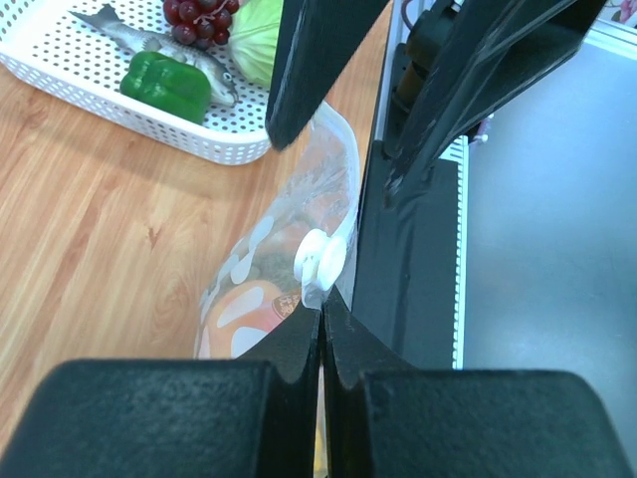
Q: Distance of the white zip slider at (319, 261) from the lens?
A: Roughly 10.9 centimeters.
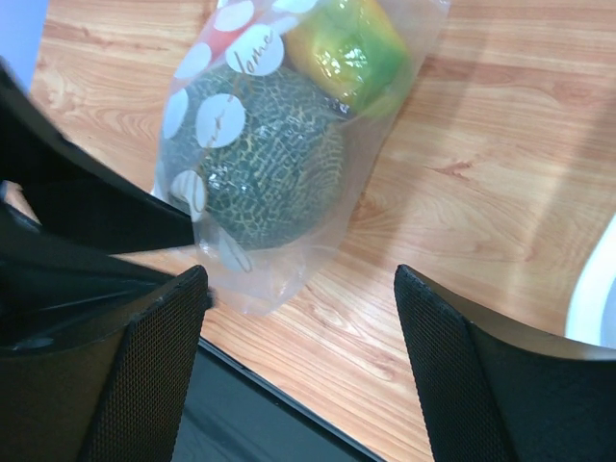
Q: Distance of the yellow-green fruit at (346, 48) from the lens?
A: Roughly 19.3 centimeters.
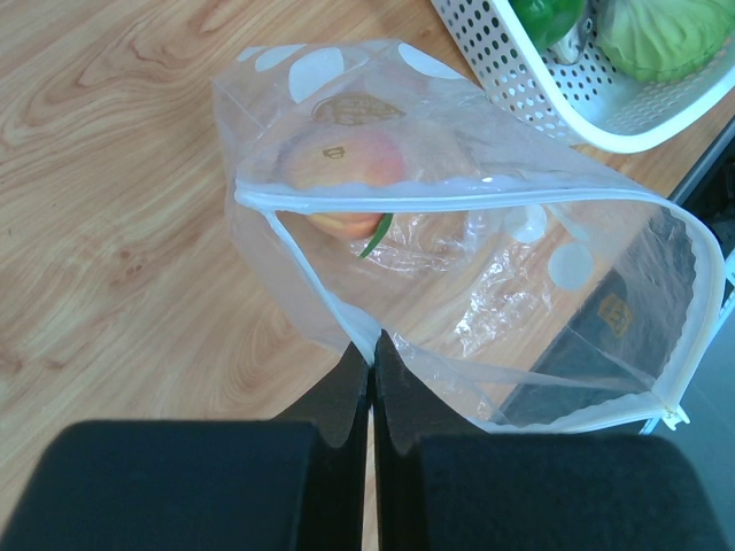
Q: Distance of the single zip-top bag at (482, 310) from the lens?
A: Roughly 36.3 centimeters.
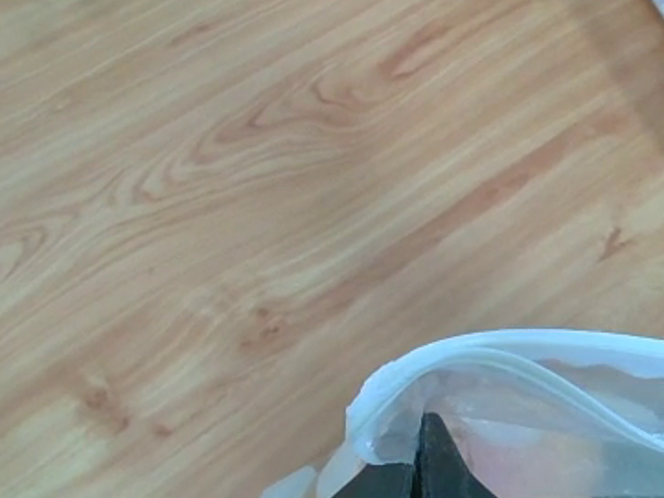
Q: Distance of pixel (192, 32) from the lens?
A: Roughly 43.9 centimeters.
